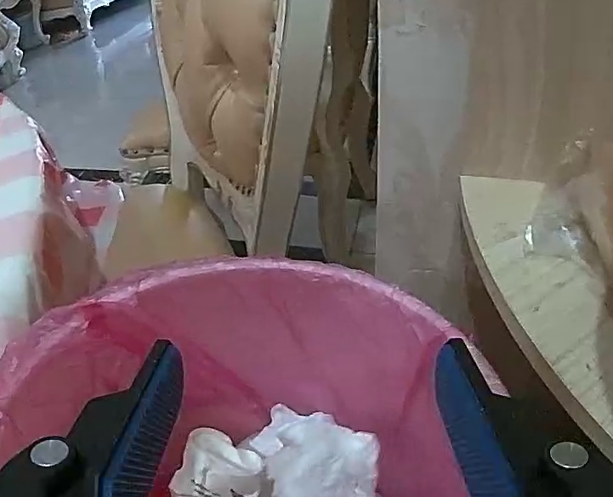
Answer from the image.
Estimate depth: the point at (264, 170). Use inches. Approximately 18.9 inches.
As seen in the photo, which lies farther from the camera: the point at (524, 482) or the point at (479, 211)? Farther: the point at (479, 211)
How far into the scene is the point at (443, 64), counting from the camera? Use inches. About 11.8 inches from the camera.
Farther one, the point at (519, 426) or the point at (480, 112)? The point at (480, 112) is further.
